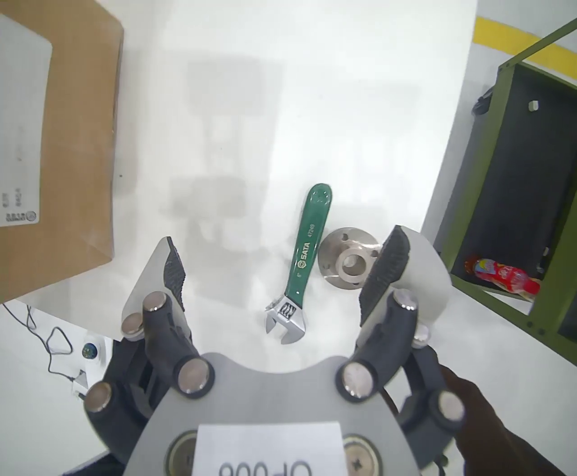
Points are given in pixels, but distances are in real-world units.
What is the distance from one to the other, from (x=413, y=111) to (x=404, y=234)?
141 millimetres

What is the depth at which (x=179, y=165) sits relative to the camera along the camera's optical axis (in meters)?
0.205

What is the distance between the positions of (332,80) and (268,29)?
0.070 metres

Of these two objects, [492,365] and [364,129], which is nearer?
[364,129]

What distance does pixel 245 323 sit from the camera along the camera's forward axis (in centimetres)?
22.3

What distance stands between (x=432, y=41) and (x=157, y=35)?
9.49 inches

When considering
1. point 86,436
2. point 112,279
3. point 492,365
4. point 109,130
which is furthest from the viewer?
point 86,436

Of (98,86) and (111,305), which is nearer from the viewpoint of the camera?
(98,86)

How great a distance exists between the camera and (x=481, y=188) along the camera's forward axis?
1.989 ft

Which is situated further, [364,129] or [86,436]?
[86,436]

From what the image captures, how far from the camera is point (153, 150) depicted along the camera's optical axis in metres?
0.205

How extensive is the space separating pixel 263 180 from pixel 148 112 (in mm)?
128

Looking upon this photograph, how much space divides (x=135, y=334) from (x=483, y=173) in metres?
0.855

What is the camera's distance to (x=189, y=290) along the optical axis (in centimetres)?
22.4

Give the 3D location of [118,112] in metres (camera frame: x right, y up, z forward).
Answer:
(-0.160, 0.111, 0.203)

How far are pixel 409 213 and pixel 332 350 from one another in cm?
15.3

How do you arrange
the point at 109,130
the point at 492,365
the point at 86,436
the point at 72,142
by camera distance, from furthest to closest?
the point at 86,436 > the point at 492,365 > the point at 109,130 > the point at 72,142

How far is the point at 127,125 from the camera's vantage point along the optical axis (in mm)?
204

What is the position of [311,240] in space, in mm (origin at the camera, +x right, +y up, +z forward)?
(25, -13, 193)

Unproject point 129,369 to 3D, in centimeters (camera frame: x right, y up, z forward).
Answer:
(-5.1, -4.8, 6.8)

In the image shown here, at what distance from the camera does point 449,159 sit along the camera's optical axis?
740 millimetres

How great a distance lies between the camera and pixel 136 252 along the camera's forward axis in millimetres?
226

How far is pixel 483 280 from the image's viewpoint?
617 millimetres
